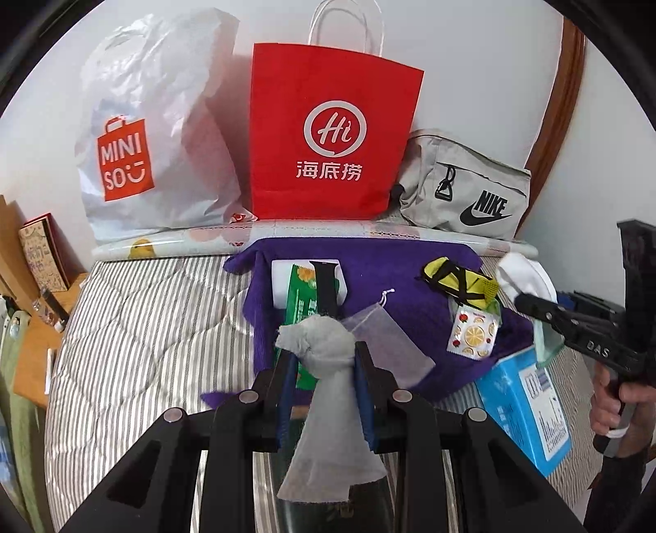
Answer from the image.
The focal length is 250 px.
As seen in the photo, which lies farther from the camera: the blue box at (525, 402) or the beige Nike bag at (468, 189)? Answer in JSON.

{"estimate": "beige Nike bag"}

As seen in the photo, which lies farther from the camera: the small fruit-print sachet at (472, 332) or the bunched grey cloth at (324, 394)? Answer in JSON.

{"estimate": "small fruit-print sachet"}

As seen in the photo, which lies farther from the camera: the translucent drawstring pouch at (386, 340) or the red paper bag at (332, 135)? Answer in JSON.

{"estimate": "red paper bag"}

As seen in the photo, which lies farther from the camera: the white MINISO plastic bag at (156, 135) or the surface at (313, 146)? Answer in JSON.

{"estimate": "surface at (313, 146)"}

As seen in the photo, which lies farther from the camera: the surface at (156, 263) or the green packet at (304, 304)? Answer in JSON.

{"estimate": "surface at (156, 263)"}

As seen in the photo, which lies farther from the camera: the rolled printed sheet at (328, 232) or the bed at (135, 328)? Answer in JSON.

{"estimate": "rolled printed sheet"}

